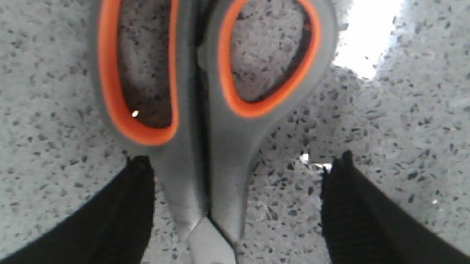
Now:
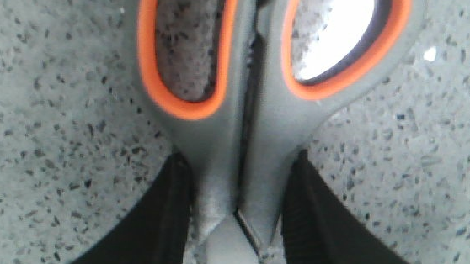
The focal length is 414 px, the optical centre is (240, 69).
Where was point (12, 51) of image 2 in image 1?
[9, 56]
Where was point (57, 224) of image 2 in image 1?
[65, 193]
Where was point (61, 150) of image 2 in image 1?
[59, 133]
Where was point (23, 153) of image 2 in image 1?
[30, 138]
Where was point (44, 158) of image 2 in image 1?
[47, 141]
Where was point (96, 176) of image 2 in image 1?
[90, 153]
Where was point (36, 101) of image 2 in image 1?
[34, 95]
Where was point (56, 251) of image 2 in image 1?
hidden
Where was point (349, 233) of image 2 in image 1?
on the gripper
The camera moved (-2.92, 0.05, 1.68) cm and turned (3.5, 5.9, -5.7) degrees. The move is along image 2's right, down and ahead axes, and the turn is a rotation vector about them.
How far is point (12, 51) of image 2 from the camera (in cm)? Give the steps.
In image 1: (9, 56)
Lens distortion: small
Corrected for the turn = (9, 56) rotated by (-3.5, -5.9, 5.7) degrees = (-49, 55)
Shift in x = -49 - 12 = -61 px
Pixels from centre = -49 - 240 = -289 px
Depth = (focal length × move right - pixels from centre × move ahead) / shift = (414 × (-2.92) - (-289) × 1.68) / (-61) = (-1208.88 - (-485.52)) / (-61) = -723.36 / (-61) = 11.9 cm
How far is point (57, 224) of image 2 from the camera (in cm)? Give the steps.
In image 1: (65, 193)
Lens distortion: small
Corrected for the turn = (65, 193) rotated by (-3.5, -5.9, 5.7) degrees = (-6, 207)
Shift in x = -6 - 57 = -63 px
Pixels from centre = -6 - 240 = -246 px
Depth = (focal length × move right - pixels from centre × move ahead) / shift = (414 × (-2.92) - (-246) × 1.68) / (-63) = (-1208.88 - (-413.28)) / (-63) = -795.6 / (-63) = 12.6 cm
